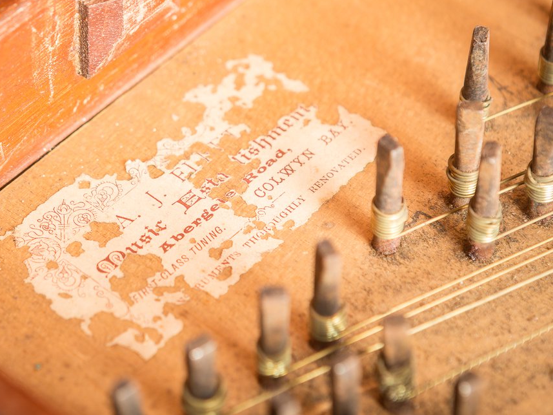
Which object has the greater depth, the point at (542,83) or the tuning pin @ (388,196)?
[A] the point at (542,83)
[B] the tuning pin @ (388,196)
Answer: [A] the point at (542,83)
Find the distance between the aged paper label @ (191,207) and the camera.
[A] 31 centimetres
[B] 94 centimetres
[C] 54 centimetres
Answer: [A] 31 centimetres
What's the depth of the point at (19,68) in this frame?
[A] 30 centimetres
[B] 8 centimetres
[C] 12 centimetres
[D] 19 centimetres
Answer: [A] 30 centimetres
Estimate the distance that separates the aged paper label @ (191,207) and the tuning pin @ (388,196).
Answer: 4 centimetres
